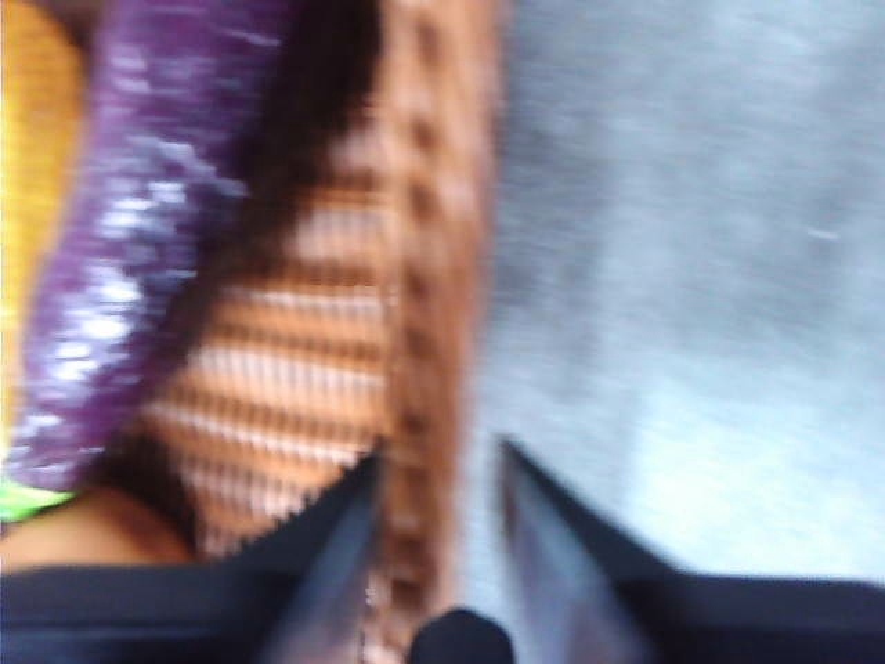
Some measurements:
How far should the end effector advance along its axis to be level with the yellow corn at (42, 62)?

Around 4.0 centimeters

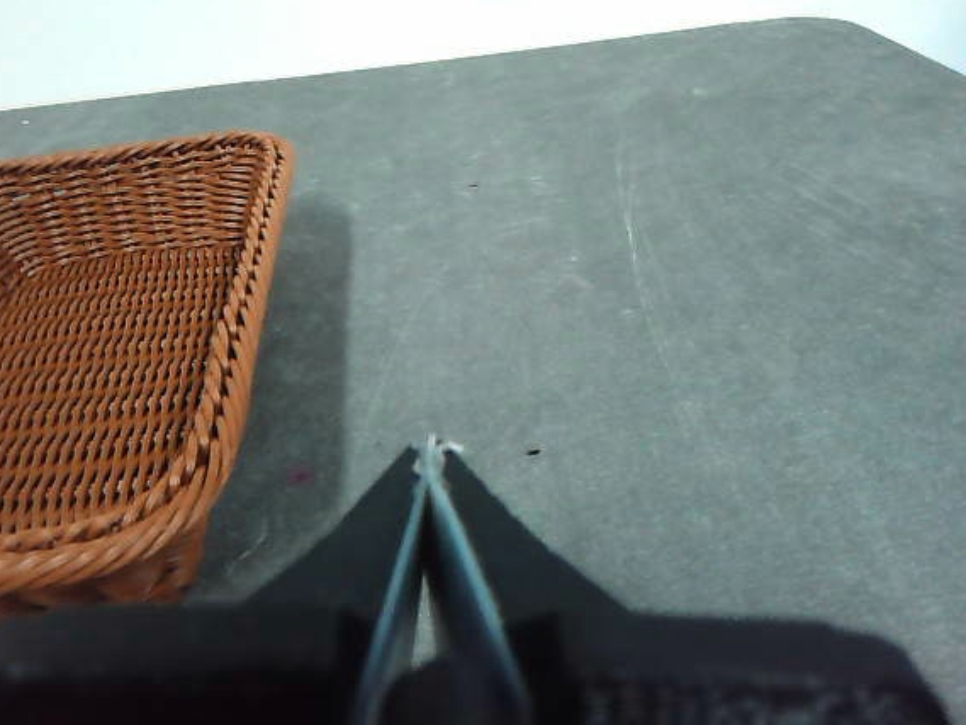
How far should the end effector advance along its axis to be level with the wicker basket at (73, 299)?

Around 25.3 centimeters

